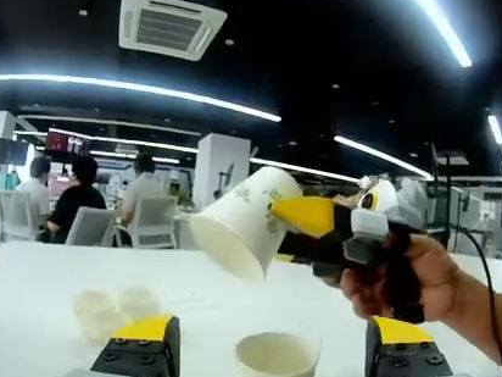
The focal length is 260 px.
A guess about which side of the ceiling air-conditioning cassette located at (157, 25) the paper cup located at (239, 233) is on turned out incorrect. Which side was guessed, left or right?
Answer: left
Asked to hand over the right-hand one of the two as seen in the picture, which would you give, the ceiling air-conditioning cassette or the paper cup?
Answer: the paper cup
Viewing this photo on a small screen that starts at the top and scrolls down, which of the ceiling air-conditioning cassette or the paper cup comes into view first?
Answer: the ceiling air-conditioning cassette
